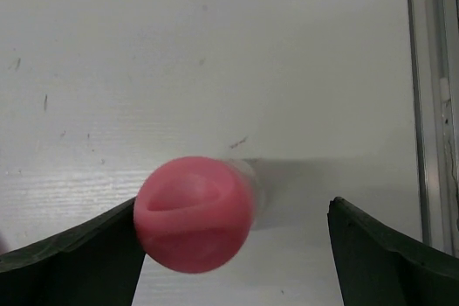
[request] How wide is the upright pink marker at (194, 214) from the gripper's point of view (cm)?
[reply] Approx. 4.1 cm
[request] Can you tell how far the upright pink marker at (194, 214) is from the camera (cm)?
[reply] Approx. 11.2 cm
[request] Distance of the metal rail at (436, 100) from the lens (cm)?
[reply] Approx. 24.0 cm
